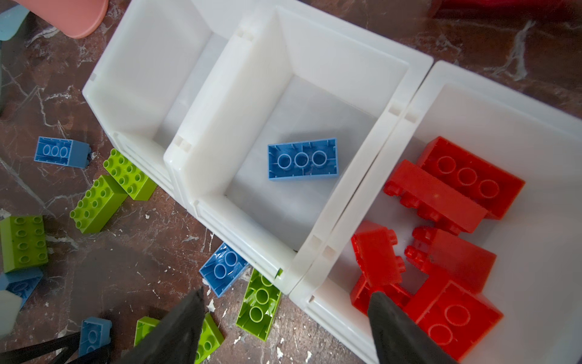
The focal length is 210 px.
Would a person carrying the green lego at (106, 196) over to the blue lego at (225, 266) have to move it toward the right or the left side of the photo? Right.
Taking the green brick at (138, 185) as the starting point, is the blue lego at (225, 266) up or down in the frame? Down.
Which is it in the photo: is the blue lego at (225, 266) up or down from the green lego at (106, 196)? Down.
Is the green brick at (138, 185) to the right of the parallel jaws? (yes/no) No.
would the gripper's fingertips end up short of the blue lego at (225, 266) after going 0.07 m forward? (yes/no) Yes.
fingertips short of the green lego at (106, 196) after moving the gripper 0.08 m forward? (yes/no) Yes.
